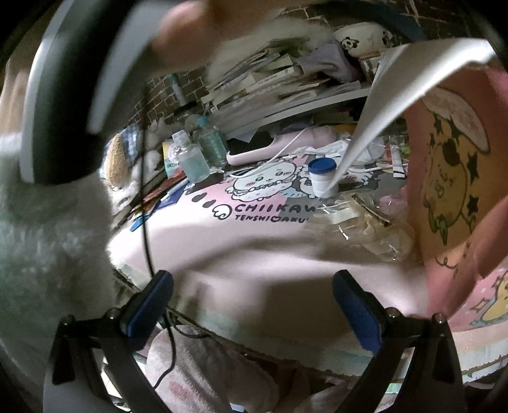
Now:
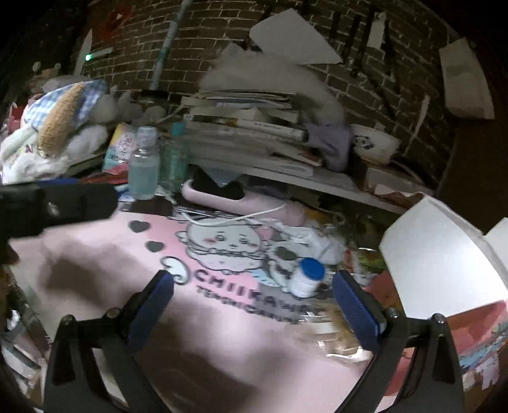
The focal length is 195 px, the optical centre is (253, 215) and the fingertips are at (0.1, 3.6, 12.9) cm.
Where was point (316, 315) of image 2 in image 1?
[332, 205]
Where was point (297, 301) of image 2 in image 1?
[323, 202]
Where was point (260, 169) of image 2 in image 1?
[276, 113]
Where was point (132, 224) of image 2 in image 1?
[193, 198]
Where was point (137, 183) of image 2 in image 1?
[191, 171]
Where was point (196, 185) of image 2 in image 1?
[234, 151]
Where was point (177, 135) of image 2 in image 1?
[205, 125]
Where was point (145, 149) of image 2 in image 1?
[184, 146]
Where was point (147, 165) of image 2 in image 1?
[191, 155]
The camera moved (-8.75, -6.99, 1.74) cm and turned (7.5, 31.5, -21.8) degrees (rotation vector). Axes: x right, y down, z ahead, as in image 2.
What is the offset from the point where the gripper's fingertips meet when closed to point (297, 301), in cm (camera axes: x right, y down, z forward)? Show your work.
Match in image 1: (323, 202)
Lens distortion: small
Without the rotation = (323, 202) rotated by (-7.5, -31.5, 21.8) degrees = (210, 233)
Shift in x = 210 - 297 = -87 px
Pixels from centre = 210 - 253 = -43 px
Depth = (focal length × move right - pixels from centre × move ahead) / shift = (195 × (-8.75) - (-43) × 1.74) / (-87) = (-1706.25 - (-74.82)) / (-87) = -1631.43 / (-87) = 18.8 cm
Right of the camera ≈ 4.7 cm
Down from the camera ≈ 9.2 cm
Offset = (right, down, depth) - fingertips = (4.7, 9.2, 18.8) - (0.1, 3.6, 12.9) = (4.6, 5.6, 5.9) cm
Between the fingers? no
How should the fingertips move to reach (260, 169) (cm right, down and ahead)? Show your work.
Match in image 1: (276, 113)
Lens distortion: too large to triangulate
Depth by eye ≈ 30.0 cm
Right of the camera = (x - centre x) × depth / focal length = (260 - 253) × 30.0 / 195 = 1.1 cm
Down from the camera = (y - centre y) × depth / focal length = (169 - 215) × 30.0 / 195 = -7.1 cm
Offset = (right, down, depth) - fingertips = (1.1, -7.1, 30.0) - (0.1, 3.6, 12.9) = (1.0, -10.7, 17.1) cm
Between the fingers? no
